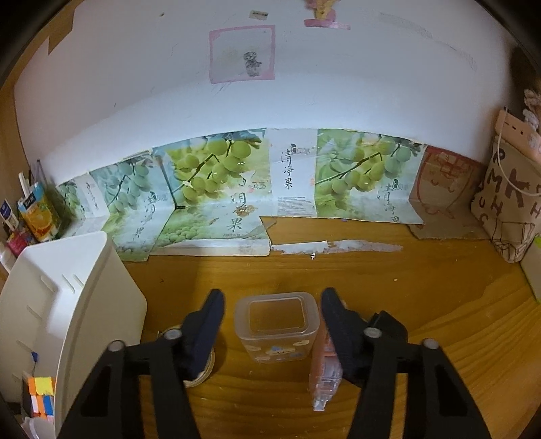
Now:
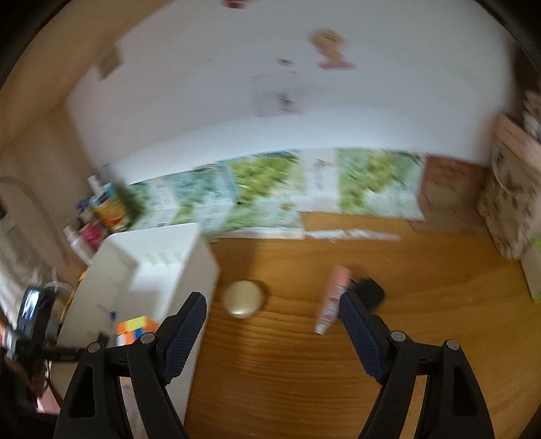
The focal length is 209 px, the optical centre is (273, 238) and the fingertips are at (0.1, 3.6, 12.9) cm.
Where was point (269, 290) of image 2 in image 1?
[222, 338]
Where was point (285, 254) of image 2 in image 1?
[243, 277]
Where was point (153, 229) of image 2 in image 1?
[64, 241]
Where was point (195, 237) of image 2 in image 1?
[105, 252]
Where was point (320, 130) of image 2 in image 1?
[296, 103]
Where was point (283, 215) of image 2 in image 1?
[239, 222]
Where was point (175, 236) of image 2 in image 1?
[84, 251]
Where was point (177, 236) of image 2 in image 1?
[85, 250]
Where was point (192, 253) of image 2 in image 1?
[99, 275]
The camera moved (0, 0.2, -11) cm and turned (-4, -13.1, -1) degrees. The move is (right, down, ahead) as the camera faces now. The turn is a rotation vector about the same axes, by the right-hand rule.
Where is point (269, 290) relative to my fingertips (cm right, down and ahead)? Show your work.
In image 1: (222, 338)
Lens distortion: too large to triangulate
Estimated depth ~ 27.8 cm
Right of the camera ~ -0.6 cm
Down from the camera ~ 7.1 cm
From the fingertips = (right, down, depth) - fingertips = (-0.6, 7.1, 27.8) - (0.1, 3.6, 12.9) = (-0.7, 3.5, 14.9) cm
Would the fingertips close on that exact spot? no
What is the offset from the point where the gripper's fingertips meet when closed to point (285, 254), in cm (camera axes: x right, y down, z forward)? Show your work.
In image 1: (243, 277)
Lens distortion: small
With the camera's turn undone = (243, 277) rotated by (4, 13.1, 1) degrees = (291, 262)
Disparity in y = 262 - 254 = 8 px, too small to triangulate
Estimated depth ~ 31.6 cm
Right of the camera = (x - centre x) * depth / focal length = (285 - 273) * 31.6 / 209 = 1.8 cm
Down from the camera = (y - centre y) * depth / focal length = (254 - 238) * 31.6 / 209 = 2.4 cm
From the fingertips = (right, down, depth) - fingertips = (1.8, 2.4, 31.6) - (0.1, 3.6, 12.9) = (1.7, -1.2, 18.7) cm
Would the fingertips close on that exact spot? no
